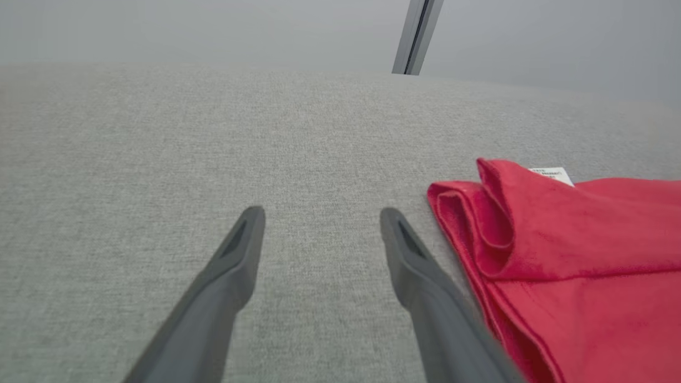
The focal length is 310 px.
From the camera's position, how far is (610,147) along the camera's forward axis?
26.5 centimetres

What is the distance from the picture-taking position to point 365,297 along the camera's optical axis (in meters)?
0.137

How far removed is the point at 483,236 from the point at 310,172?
0.342 ft

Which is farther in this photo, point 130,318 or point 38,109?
point 38,109

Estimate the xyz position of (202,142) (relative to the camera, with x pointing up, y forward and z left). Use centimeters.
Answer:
(3.4, 20.5, 9.3)

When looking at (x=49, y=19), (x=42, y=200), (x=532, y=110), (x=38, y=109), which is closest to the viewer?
(x=42, y=200)

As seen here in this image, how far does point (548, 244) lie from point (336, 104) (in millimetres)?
194

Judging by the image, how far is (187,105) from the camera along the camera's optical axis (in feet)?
0.798

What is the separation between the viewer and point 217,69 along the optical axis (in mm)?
312

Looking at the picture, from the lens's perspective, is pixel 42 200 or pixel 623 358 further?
pixel 42 200

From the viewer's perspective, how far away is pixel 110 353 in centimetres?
10.7

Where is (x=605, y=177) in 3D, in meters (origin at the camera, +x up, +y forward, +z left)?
(0.010, 0.228, -0.199)

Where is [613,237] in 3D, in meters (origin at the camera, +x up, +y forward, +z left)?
(-0.024, 0.159, -0.143)

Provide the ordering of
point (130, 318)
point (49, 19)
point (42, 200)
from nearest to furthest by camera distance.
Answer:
point (130, 318), point (42, 200), point (49, 19)

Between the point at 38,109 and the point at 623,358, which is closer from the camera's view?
the point at 623,358

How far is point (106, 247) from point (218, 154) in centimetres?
8.4

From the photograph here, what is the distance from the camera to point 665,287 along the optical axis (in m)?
0.151

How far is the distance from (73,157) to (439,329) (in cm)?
22.4

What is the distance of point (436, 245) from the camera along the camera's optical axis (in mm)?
162

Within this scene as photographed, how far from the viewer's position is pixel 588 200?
0.175 meters

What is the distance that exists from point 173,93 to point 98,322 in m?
0.205

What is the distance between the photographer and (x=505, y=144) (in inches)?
9.70

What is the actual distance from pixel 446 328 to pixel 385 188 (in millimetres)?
130
